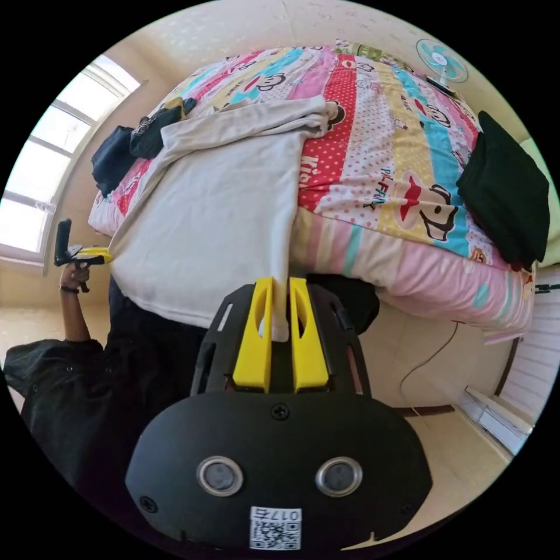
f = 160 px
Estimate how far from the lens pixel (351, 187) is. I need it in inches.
9.5 in.
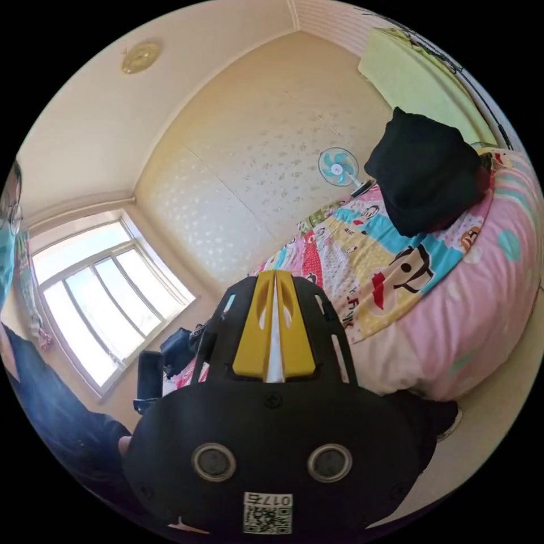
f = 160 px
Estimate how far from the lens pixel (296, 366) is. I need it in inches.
2.4 in.
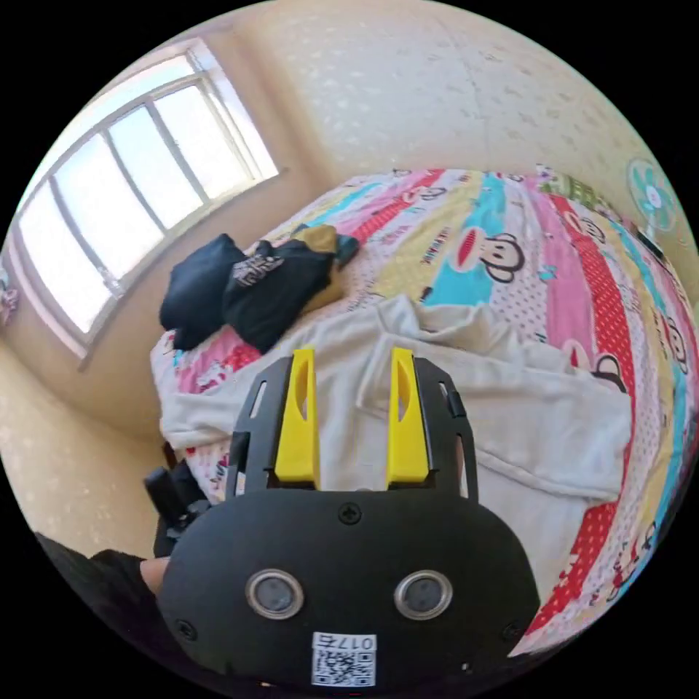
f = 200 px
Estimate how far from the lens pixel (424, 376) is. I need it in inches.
3.7 in.
